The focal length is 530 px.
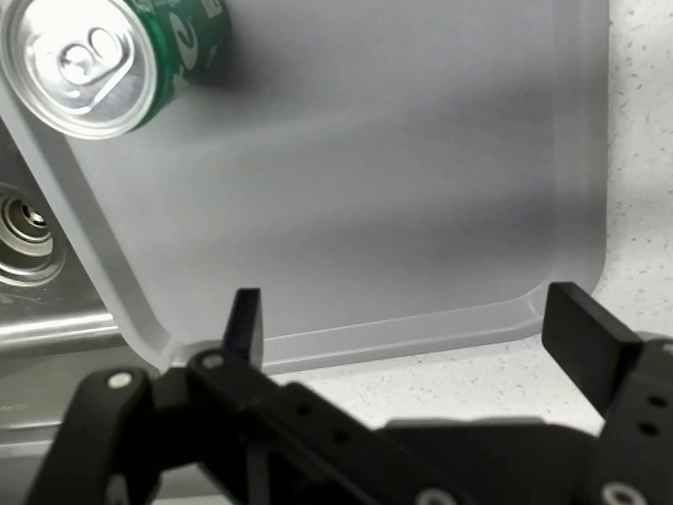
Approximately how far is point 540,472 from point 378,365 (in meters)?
0.299

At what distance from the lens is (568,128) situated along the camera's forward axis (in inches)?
11.00

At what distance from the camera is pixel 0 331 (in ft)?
1.767

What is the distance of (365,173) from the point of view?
0.985 ft

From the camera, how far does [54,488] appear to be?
0.249 ft

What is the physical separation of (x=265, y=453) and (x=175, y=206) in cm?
24.8

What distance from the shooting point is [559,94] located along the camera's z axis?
0.273 meters

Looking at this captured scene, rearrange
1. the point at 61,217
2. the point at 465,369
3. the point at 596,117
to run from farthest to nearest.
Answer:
1. the point at 465,369
2. the point at 61,217
3. the point at 596,117

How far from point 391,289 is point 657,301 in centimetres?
16.4

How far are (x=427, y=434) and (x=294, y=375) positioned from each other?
307 mm

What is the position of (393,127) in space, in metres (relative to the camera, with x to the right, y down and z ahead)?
(0.030, -0.068, 0.286)

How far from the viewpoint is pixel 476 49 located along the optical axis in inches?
10.42

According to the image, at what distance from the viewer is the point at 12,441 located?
1.491ft

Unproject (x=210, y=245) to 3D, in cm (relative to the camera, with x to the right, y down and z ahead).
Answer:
(-8.0, -0.5, 33.0)

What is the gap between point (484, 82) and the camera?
27.3cm

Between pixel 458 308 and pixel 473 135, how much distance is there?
11.6 cm

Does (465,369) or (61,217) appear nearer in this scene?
(61,217)

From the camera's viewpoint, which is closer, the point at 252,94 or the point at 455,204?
the point at 252,94

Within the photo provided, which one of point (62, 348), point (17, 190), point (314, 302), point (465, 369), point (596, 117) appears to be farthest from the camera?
point (62, 348)

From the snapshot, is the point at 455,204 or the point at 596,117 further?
the point at 455,204

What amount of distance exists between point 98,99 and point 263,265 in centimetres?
17.3

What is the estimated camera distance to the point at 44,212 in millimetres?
498

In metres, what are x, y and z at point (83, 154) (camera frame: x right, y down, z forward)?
(-0.149, -0.058, 0.300)
